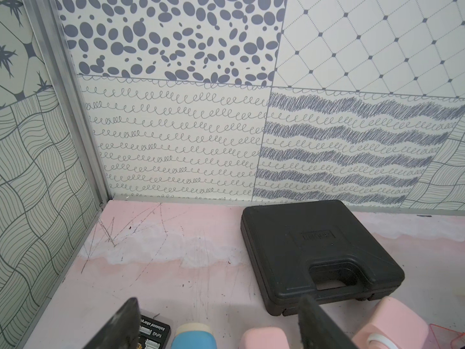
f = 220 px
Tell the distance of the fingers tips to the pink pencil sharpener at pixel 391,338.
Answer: 296 millimeters
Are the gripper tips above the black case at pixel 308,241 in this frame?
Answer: no
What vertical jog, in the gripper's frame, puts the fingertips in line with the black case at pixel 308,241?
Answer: 171 millimeters down
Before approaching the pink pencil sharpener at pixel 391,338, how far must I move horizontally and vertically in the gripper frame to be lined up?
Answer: 210 millimeters right; 186 millimeters down
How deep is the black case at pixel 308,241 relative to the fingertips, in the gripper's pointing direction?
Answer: 241 millimeters
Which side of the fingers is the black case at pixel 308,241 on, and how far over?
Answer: 159 millimeters right
